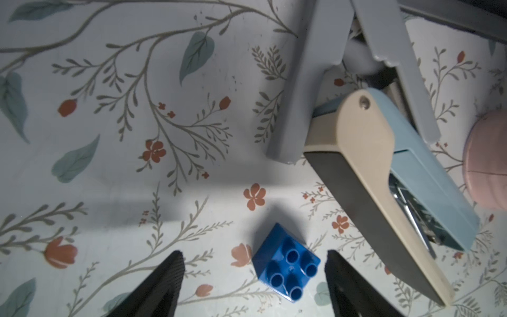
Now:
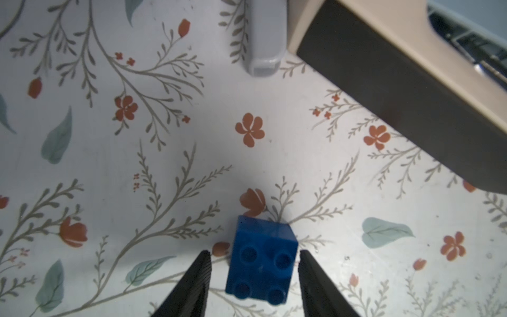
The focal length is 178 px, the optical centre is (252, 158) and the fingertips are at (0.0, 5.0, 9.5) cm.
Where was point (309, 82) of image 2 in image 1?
[305, 172]
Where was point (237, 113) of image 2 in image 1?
[248, 181]
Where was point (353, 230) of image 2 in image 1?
[309, 290]
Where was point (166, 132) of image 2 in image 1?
[185, 181]
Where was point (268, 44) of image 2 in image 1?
[291, 149]
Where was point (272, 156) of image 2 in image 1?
[266, 221]
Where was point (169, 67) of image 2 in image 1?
[203, 129]
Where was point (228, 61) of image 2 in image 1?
[252, 139]
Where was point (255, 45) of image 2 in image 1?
[281, 146]
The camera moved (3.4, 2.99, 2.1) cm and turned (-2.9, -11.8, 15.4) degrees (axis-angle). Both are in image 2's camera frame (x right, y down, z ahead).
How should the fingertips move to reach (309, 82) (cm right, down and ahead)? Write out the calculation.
In image 1: (305, 172)
Lens distortion: small, but non-square pixels can throw off triangulation
Depth by eye ≈ 10.1 cm
Right of the camera ≈ 3.2 cm
Down from the camera ≈ -4.1 cm
Offset = (right, down, depth) - fingertips = (3.2, -4.1, 10.1) - (0.0, 5.0, 9.5) = (3.2, -9.1, 0.6) cm
If I closed now, would that point be between the fingertips? no
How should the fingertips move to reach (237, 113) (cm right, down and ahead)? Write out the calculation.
In image 1: (248, 181)
Lens distortion: small, but non-square pixels can throw off triangulation
Depth by eye ≈ 10.1 cm
Right of the camera ≈ -0.9 cm
Down from the camera ≈ -2.4 cm
Offset = (right, down, depth) - fingertips = (-0.9, -2.4, 10.1) - (0.0, 5.0, 9.5) = (-0.9, -7.4, 0.6) cm
If I closed now, would that point be between the fingertips? no
